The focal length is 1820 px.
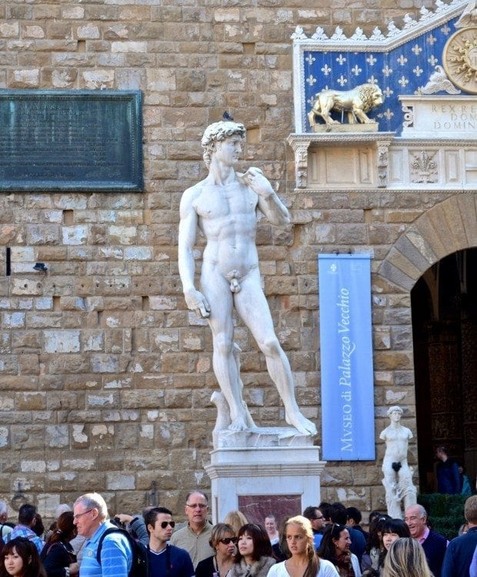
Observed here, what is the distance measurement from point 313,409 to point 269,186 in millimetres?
5596

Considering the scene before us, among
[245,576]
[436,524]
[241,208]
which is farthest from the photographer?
[436,524]

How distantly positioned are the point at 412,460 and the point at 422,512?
905 centimetres

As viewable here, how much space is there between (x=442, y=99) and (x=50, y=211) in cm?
471

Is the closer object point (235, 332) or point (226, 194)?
point (226, 194)

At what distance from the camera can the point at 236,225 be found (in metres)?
15.0

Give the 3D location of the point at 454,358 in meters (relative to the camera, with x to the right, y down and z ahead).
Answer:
(3.37, 1.09, 28.44)

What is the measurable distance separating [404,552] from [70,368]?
41.0 ft

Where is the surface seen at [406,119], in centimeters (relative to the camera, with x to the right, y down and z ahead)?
(194, -195, 2108)

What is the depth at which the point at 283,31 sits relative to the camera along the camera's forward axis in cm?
2102

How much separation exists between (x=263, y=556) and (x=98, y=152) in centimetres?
1075

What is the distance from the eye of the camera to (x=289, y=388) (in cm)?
1497

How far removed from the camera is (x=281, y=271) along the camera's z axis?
2047cm

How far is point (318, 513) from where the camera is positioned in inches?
485

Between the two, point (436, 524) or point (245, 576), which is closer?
point (245, 576)

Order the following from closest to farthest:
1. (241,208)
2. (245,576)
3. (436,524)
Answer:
(245,576)
(241,208)
(436,524)

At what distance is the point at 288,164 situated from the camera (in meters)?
20.7

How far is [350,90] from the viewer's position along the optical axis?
20880mm

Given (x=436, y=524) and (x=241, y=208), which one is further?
(x=436, y=524)

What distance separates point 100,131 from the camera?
2056 cm

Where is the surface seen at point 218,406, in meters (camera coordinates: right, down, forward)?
(-0.16, 0.97, 15.04)

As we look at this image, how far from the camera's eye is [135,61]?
67.9 feet

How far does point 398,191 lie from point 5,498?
18.5ft
